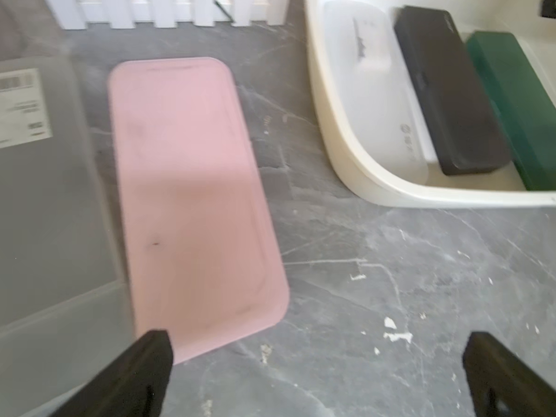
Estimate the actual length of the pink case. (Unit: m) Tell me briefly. Around 0.199 meters long.
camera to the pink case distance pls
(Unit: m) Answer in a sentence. I'd say 0.192 meters.
